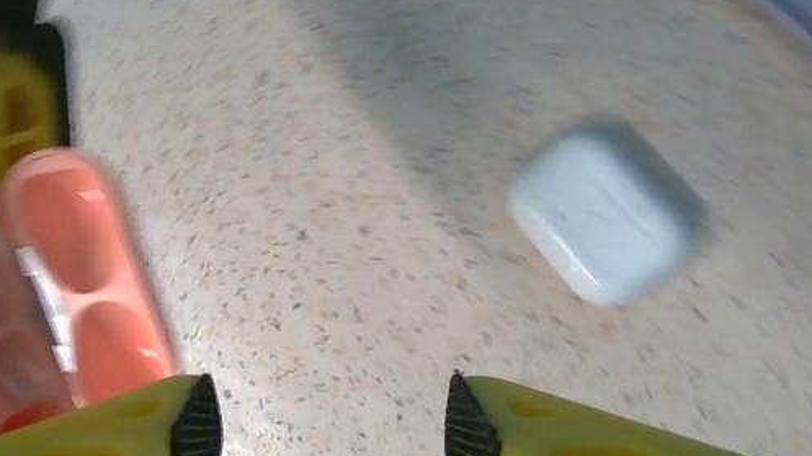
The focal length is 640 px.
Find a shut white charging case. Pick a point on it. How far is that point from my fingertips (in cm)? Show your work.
Where the fingertips would meet: at (332, 407), depth ≈ 9.3 cm
Shut white charging case: at (606, 213), depth ≈ 21.9 cm
Ahead = object depth - fingertip depth = 21.9 - 9.3 = 12.6 cm
Right of the fingertips ≈ 9.7 cm
Down from the fingertips ≈ -2.0 cm
Straight-line distance = √(ahead² + right² + down²) = √(12.6² + 9.7² + (-2.0)²) = 16.0 cm
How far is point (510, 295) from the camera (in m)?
0.244
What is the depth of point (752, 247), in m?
0.224
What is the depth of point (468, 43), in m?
0.263
